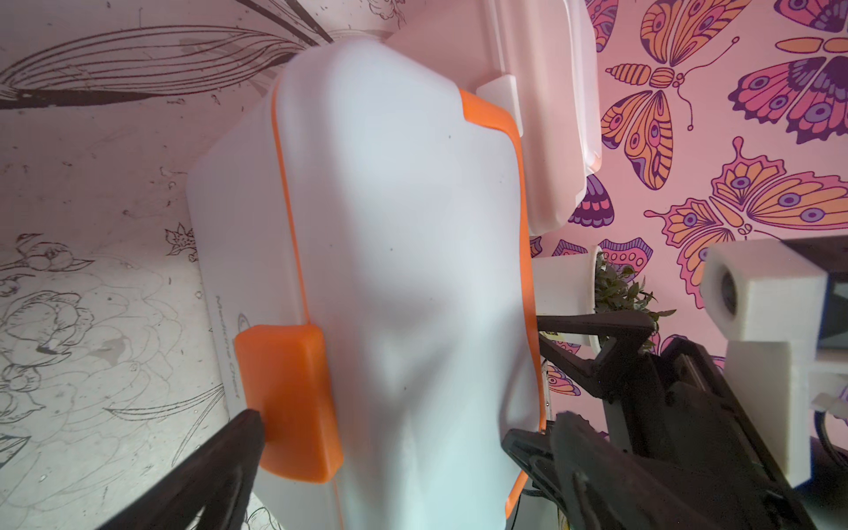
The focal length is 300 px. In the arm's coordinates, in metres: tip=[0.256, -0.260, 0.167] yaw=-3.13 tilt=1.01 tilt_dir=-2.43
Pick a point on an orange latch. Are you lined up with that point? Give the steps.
Orange latch: pixel (284, 394)
Going straight down, the gripper lands at: (401, 425)
Error right in the image ≈ -0.028 m
Error up in the image ≈ 0.010 m
Image right, in the arm's axes = (cos(yaw), sin(yaw)) = (cos(-3.13), sin(-3.13)) = (-1.000, -0.012)
Image up, in the arm's axes = (-sin(yaw), cos(yaw)) = (0.012, -1.000)
Move = error right · image right + error up · image up = -0.028 · (-1.000, -0.012) + 0.010 · (0.012, -1.000) = (0.028, -0.010) m
Target = tip + move = (0.256, -0.260) + (0.028, -0.010) = (0.284, -0.270) m
Length of the move = √(0.028² + (-0.010)²) = 0.030 m
Lined up (within 0.02 m)? 0.030 ≥ 0.02, so no
